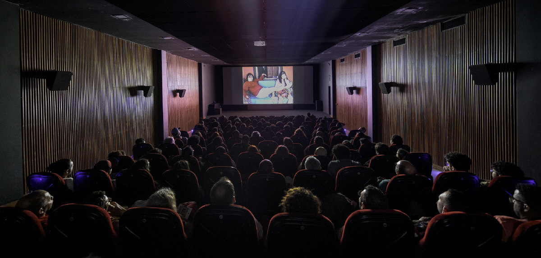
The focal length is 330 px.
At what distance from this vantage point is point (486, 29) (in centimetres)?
624

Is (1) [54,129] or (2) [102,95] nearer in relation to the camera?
(1) [54,129]

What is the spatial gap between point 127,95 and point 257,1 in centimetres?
650

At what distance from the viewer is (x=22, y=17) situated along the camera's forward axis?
5.80 metres

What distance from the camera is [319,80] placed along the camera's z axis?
2531cm

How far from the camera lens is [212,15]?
21.5 feet

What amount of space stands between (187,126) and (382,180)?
14.3 meters

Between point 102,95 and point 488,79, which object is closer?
point 488,79

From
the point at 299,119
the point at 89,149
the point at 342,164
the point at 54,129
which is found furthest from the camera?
the point at 299,119

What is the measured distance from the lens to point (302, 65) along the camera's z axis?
81.8 ft

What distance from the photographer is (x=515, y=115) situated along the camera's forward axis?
5.60 metres

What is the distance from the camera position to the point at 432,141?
8594mm

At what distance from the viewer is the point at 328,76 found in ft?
70.7

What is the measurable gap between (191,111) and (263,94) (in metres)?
7.33

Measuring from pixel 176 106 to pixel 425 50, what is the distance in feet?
34.4

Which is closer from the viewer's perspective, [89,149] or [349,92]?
[89,149]

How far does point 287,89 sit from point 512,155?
19413mm

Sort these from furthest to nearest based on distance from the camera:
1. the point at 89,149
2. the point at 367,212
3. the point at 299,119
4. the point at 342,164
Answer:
the point at 299,119 → the point at 89,149 → the point at 342,164 → the point at 367,212

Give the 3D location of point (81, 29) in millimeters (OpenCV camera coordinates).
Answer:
(-4386, -2321, 7738)

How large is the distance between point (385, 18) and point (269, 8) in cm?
266

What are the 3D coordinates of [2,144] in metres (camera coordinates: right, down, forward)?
(-4.23, 0.24, 5.28)

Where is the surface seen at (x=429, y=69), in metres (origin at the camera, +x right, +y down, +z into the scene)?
(4.11, -1.55, 8.62)

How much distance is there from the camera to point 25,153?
5.92 meters
